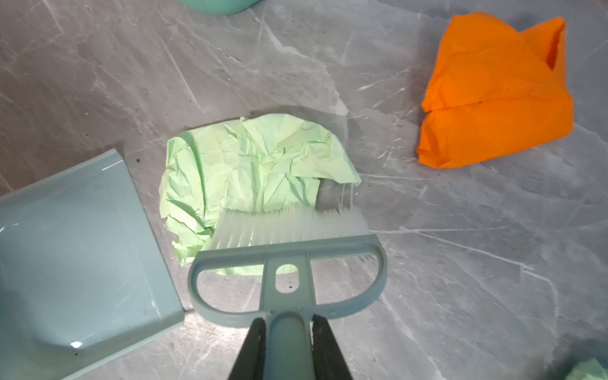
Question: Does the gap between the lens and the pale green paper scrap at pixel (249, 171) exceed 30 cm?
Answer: No

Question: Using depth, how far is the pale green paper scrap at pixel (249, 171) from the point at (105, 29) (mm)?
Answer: 160 mm or so.

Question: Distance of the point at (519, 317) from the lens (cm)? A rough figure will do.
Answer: 20 cm from the camera.

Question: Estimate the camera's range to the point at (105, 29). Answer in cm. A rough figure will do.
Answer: It's about 19 cm away.

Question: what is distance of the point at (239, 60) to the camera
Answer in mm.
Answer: Roughly 194 mm.

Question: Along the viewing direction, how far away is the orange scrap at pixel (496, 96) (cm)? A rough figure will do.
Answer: Around 18 cm.

